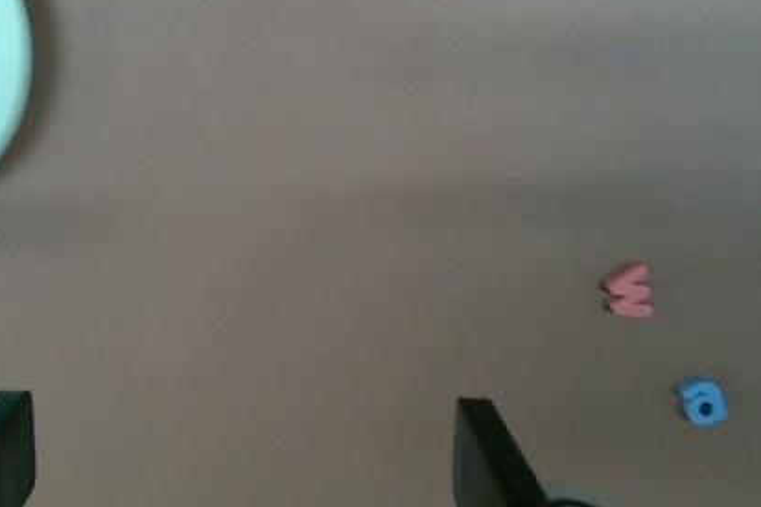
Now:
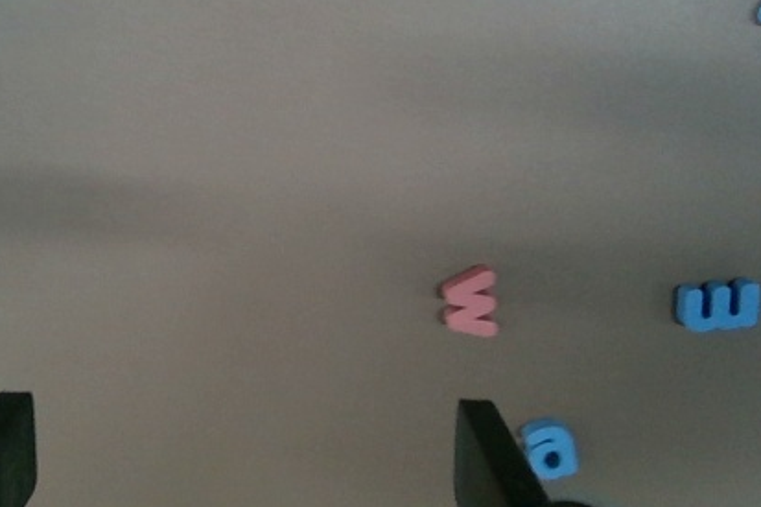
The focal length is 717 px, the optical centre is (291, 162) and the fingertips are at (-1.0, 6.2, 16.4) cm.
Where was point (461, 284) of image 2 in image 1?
[620, 278]
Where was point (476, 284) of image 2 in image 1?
[632, 277]
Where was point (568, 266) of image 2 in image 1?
[700, 253]
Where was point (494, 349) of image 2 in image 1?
[653, 326]
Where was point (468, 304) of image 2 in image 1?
[628, 293]
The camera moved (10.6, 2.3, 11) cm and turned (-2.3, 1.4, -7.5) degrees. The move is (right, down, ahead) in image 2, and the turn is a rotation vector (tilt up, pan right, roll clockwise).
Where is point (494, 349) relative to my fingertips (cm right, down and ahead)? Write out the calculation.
In image 1: (653, 326)
Lens distortion: small
With the camera's turn undone = (653, 326) rotated by (2.3, -1.4, 7.5) degrees = (606, 338)
Disparity in x = 606 - 494 = 112 px
Pixels from centre = 606 - 291 = 315 px
Depth = (focal length * move right - pixels from centre * move ahead) / disparity = (717 * 10.6 - 315 * 11) / 112 = (7600.2 - 3465) / 112 = 4135.2 / 112 = 36.9 cm
Right of the camera = (x - centre x) * depth / focal length = (494 - 291) * 36.9 / 717 = 10.4 cm
Down from the camera = (y - centre y) * depth / focal length = (349 - 162) * 36.9 / 717 = 9.6 cm
Offset = (right, down, depth) - fingertips = (10.4, 9.6, 36.9) - (-1.0, 6.2, 16.4) = (11.4, 3.4, 20.5) cm
Is that point where the fingertips would close? no
